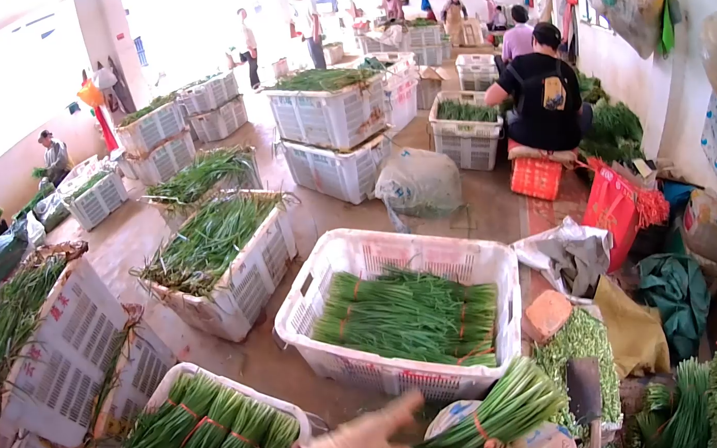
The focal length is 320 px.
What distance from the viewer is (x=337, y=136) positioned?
161.1cm

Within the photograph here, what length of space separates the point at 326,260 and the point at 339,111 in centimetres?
78.8

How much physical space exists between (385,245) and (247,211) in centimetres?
63.8

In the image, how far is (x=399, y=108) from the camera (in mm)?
2443

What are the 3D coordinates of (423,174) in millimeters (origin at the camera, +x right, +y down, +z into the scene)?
(346, -260, 1633)

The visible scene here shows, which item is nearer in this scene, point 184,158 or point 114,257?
point 114,257

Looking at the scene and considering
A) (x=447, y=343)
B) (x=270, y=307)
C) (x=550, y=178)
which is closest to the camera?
(x=447, y=343)

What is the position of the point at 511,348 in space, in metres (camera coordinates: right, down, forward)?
(0.410, 0.330, 0.725)

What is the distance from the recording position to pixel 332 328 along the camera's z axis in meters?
1.04

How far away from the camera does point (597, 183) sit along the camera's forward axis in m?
1.16

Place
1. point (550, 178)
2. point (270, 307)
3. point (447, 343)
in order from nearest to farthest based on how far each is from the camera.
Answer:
point (447, 343), point (270, 307), point (550, 178)

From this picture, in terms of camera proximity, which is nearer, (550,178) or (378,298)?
(378,298)

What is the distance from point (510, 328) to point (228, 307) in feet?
3.00

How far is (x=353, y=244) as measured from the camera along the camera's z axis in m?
1.16

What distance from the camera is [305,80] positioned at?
63.21 inches

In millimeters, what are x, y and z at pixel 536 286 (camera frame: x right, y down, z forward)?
(819, 289, 1271)

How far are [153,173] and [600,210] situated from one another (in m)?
3.55

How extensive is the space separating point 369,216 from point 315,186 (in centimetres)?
44.4

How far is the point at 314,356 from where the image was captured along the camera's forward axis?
2.882 ft

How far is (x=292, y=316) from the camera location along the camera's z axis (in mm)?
939

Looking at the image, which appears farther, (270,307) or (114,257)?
(114,257)

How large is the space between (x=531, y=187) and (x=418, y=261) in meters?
1.06

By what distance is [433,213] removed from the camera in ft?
5.59
